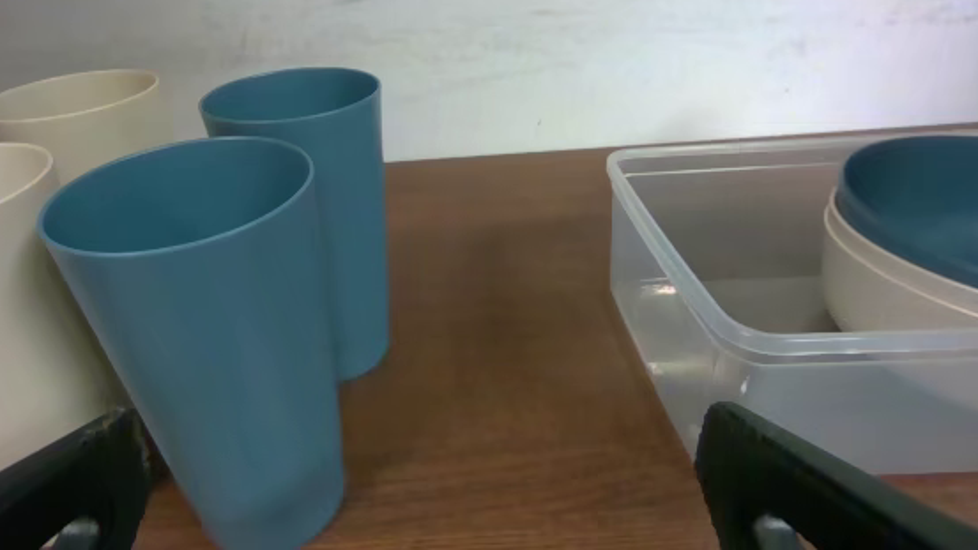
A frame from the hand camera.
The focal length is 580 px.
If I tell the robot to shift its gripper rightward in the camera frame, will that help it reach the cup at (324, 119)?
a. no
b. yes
a.
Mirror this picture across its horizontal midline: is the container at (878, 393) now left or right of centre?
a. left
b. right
b.
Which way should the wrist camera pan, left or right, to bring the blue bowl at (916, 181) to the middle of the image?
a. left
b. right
b.
